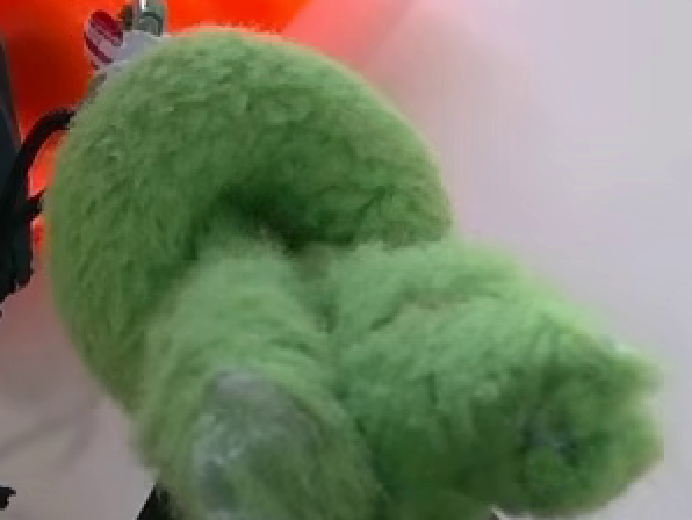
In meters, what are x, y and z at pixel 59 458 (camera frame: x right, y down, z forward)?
(-0.054, 0.038, 0.167)

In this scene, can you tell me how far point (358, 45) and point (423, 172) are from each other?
0.194 metres

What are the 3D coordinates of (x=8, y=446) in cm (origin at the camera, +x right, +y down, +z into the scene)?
(-6.4, 3.5, 16.5)

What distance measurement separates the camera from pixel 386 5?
11.37 inches

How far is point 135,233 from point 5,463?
106mm

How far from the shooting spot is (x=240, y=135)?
0.258ft

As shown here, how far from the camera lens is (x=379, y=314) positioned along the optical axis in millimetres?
66

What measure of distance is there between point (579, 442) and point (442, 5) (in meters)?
0.252

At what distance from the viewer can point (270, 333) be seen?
64mm

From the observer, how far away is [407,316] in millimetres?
64

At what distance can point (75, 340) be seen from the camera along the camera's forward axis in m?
0.080

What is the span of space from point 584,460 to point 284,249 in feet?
0.107

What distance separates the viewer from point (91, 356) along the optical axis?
0.259ft

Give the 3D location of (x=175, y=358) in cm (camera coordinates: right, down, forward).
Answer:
(-1.2, 0.7, 6.4)

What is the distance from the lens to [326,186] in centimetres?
8.1

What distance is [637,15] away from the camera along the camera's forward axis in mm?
313
